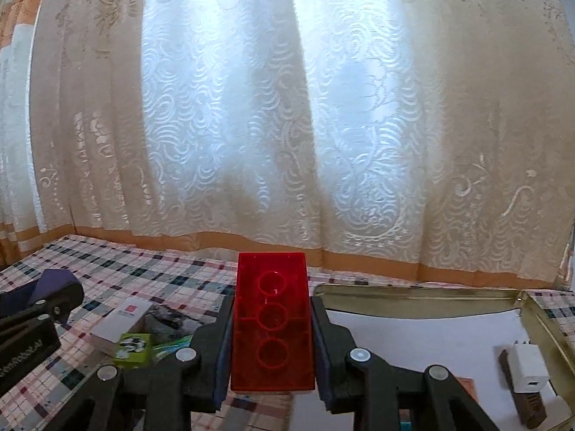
Not the length, the width: how wide is the red plastic building brick? Something like 0.030 meters.
How far from the camera would you say the red plastic building brick is? That's 0.097 meters.
